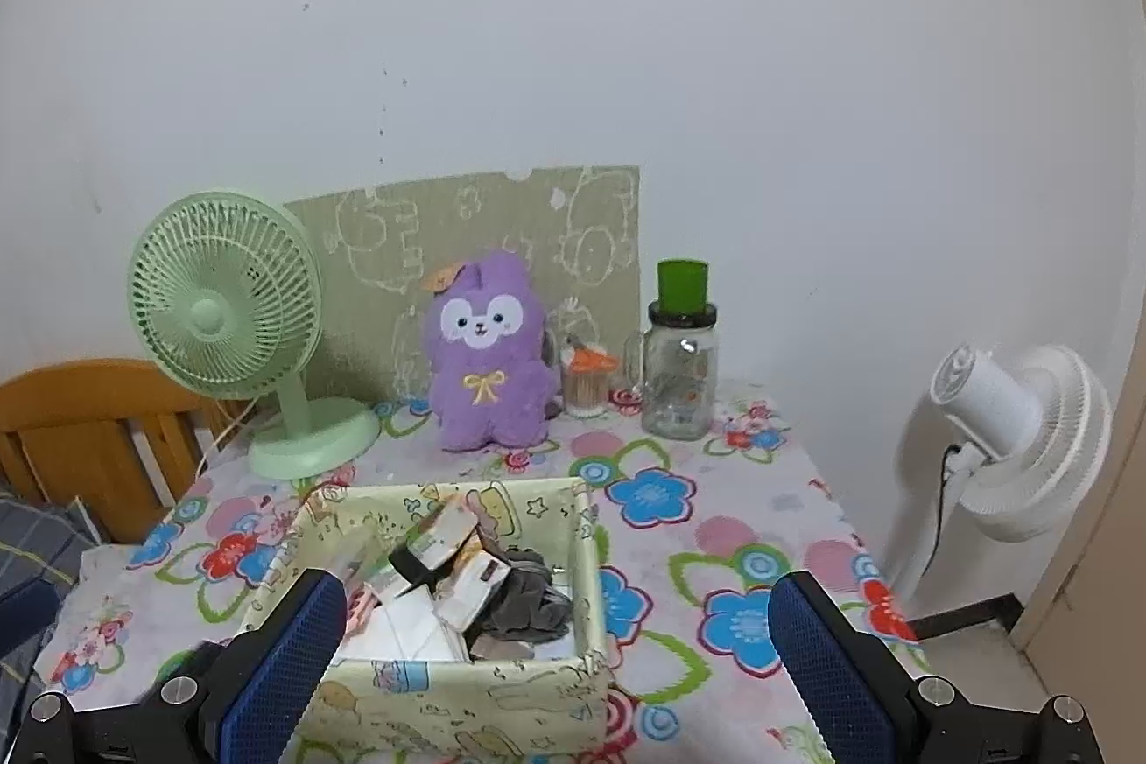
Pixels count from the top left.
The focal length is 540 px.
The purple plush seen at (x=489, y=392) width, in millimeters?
123 mm

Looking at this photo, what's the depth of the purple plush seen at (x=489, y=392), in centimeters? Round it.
56 cm

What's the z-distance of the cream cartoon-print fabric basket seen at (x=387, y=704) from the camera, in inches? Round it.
9 in

